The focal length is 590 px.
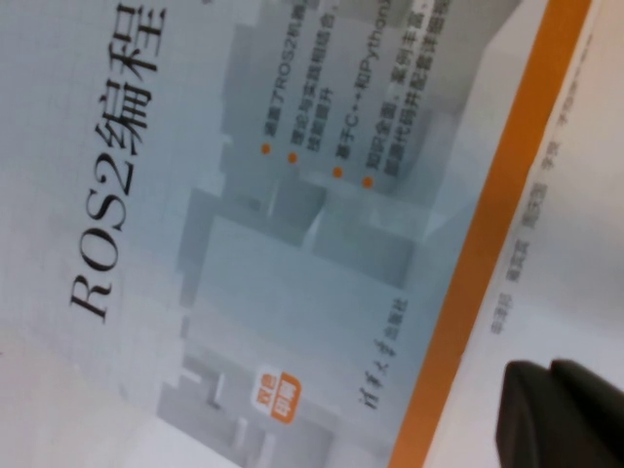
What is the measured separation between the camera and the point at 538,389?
10.1 centimetres

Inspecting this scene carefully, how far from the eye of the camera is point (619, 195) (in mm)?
130

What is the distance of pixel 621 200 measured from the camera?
0.425 feet

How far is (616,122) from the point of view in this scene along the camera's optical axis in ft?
0.420

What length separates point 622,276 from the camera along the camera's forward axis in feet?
0.434

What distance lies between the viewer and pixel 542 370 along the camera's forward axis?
10.9cm

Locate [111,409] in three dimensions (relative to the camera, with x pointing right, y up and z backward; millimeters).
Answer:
(-71, -58, -214)

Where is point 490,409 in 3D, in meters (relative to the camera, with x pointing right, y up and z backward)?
(0.045, -0.041, -0.148)

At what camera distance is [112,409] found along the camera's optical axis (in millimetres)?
213

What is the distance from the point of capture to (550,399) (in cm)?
9.7

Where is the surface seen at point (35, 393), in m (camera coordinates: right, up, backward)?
(-0.106, -0.057, -0.230)

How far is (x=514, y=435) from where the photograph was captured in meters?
0.108
